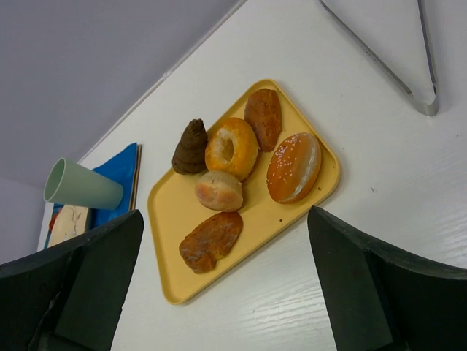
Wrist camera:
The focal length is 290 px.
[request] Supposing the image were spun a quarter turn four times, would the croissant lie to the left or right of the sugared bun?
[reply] left
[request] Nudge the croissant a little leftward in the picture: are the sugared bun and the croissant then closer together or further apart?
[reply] further apart
